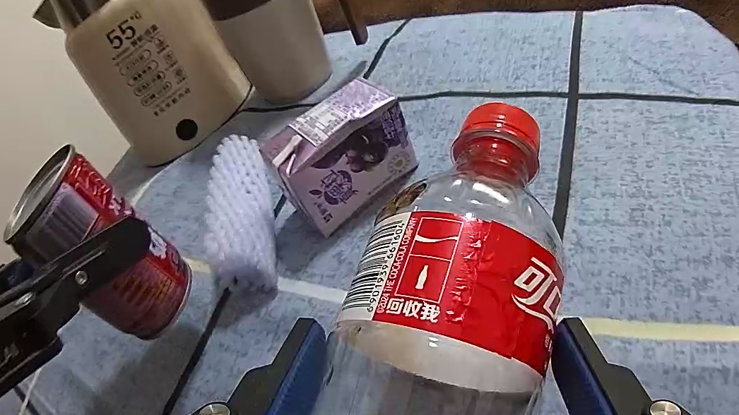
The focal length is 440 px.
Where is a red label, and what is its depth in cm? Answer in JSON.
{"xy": [471, 280], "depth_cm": 9.9}
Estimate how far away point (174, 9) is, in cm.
28.0
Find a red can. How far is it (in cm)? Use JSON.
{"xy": [67, 204], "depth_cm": 11.3}
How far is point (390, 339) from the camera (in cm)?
9.4
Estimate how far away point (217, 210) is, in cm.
20.4
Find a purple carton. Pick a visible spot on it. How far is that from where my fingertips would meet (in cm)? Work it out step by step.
Where the fingertips would meet: pixel (438, 339), depth ~ 12.9 cm
Purple carton: pixel (350, 147), depth ~ 20.8 cm
Ahead = object depth - fingertip depth = 20.8 - 12.9 = 7.9 cm
Right of the fingertips ~ -4.2 cm
Down from the fingertips ~ -7.2 cm
Distance = sqrt(ahead**2 + right**2 + down**2) = sqrt(7.9**2 + (-4.2)**2 + (-7.2)**2) = 11.5 cm
